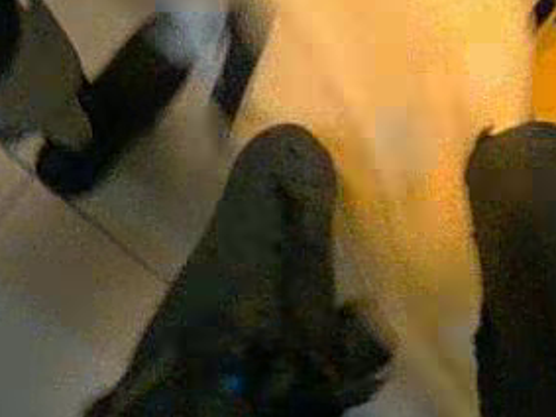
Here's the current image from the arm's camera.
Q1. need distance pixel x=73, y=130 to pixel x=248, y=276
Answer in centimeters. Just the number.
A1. 60.0

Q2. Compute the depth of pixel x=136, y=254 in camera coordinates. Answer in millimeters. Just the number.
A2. 722

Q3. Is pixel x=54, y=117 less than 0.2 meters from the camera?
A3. no

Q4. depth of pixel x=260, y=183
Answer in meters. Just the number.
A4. 0.086

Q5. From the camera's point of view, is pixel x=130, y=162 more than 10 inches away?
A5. yes

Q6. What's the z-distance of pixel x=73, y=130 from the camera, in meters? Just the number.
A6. 0.646

